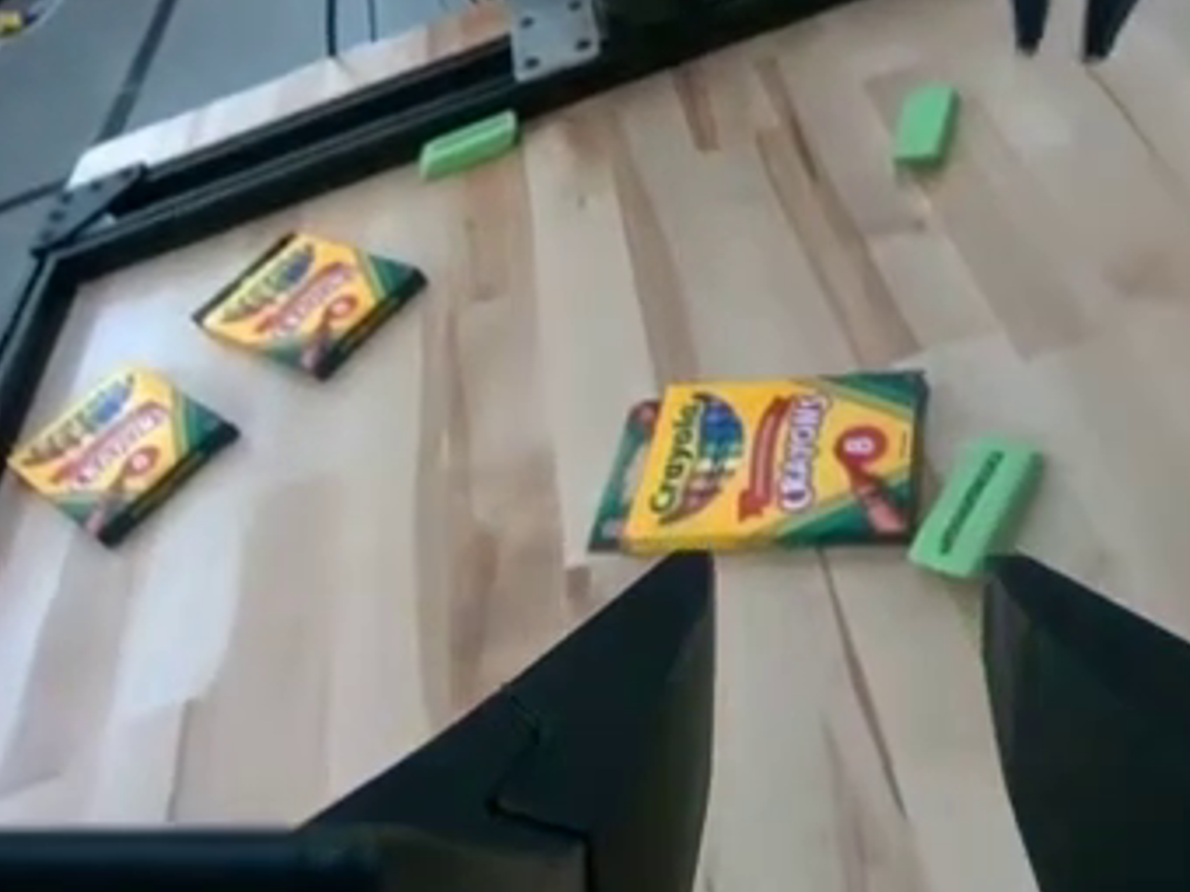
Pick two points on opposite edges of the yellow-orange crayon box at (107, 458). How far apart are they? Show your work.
True size ≈ 6.8 cm
Edges: (57, 504), (179, 394)
Size in pixels = √((179 - 57)² + (504 - 394)²) = 164 px
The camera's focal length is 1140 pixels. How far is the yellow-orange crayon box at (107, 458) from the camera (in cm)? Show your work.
Depth = focal length · true size / size in pixels = 1140 · 6.8 / 164 = 47.3 cm
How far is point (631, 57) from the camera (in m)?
0.62
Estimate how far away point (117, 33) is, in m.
3.54
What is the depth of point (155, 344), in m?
0.57
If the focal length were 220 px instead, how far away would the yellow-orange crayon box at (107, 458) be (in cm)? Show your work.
Depth = focal length · true size / size in pixels = 220 · 6.8 / 164 = 9.1 cm
